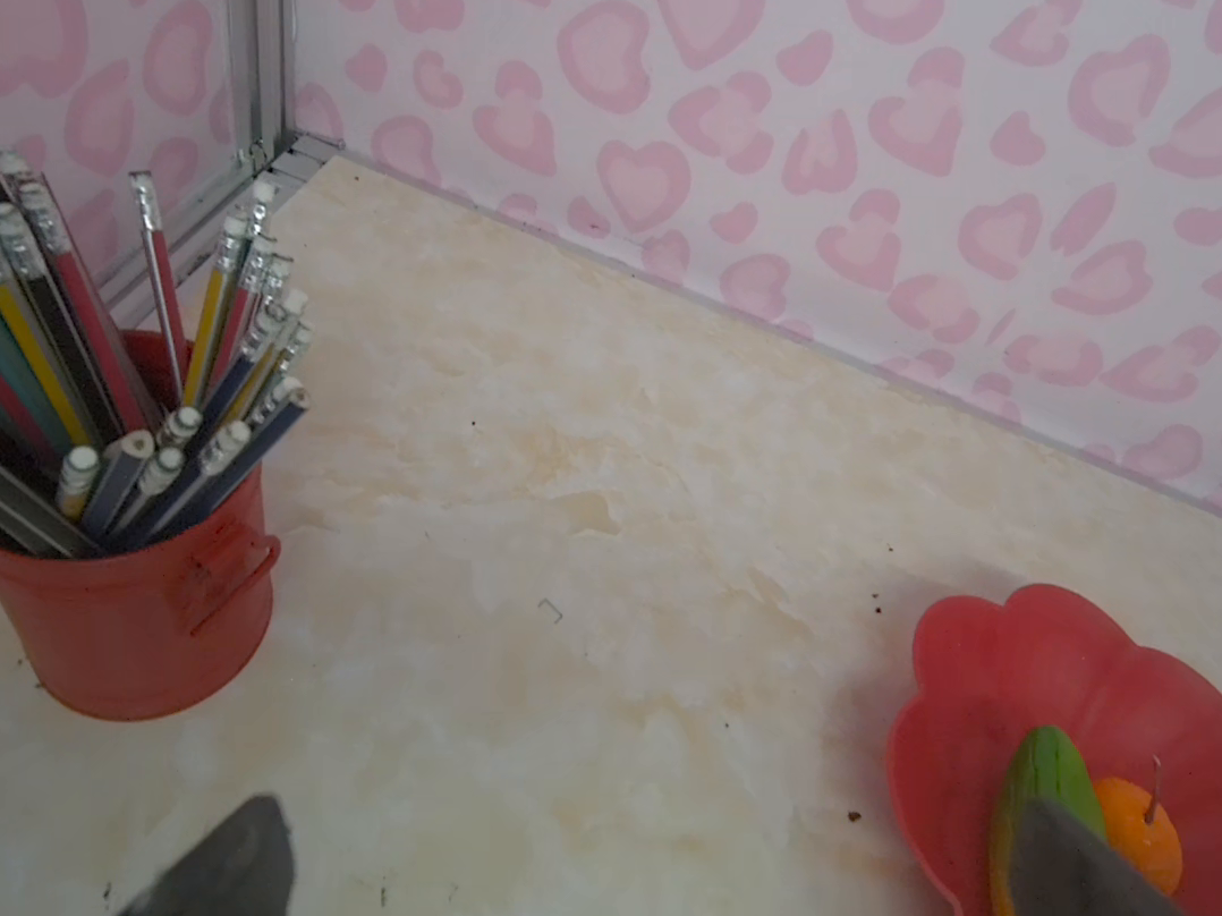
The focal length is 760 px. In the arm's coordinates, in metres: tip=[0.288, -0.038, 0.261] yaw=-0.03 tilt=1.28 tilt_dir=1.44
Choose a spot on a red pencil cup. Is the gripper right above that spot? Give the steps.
Red pencil cup: pixel (137, 630)
Where the gripper would land: below the image
Gap right in the image ≈ -0.121 m
Gap up in the image ≈ 0.106 m
Image right, in the arm's axes = (cos(yaw), sin(yaw)) = (cos(-0.03), sin(-0.03)) = (1.000, -0.030)
Image up, in the arm's axes = (-sin(yaw), cos(yaw)) = (0.030, 1.000)
Move = gap right * image right + gap up * image up = -0.121 * (1.000, -0.030) + 0.106 * (0.030, 1.000) = (-0.118, 0.110) m
Target = tip + move = (0.288, -0.038) + (-0.118, 0.110) = (0.170, 0.072) m
Distance to move = sqrt((-0.118)^2 + 0.110^2) = 0.161 m
Lined up (within 0.02 m)? 0.161 >= 0.02, so no
